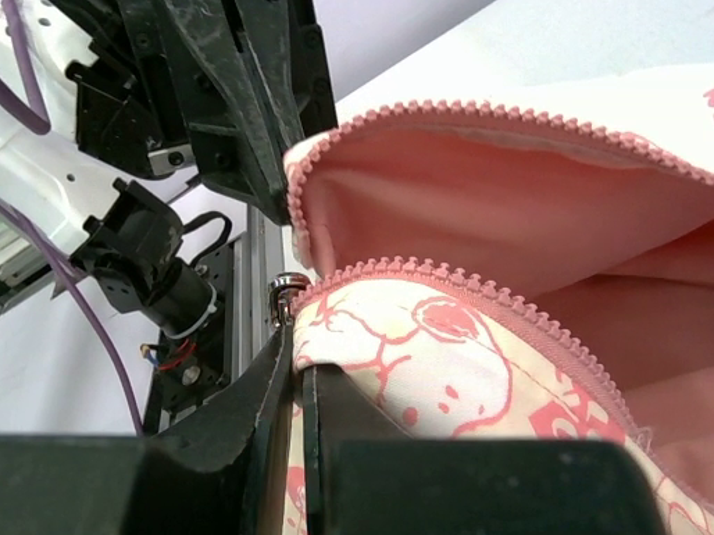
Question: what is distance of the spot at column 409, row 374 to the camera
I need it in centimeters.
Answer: Roughly 12.2 centimeters.

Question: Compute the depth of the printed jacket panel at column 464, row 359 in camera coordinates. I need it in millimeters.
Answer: Roughly 126 millimeters.

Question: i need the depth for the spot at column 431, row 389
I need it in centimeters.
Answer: Roughly 12.1 centimeters.

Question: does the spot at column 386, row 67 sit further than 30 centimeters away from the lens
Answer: Yes.

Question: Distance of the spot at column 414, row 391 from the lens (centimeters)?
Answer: Roughly 12.1 centimeters.

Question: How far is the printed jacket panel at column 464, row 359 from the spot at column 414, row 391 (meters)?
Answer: Roughly 0.015 meters.

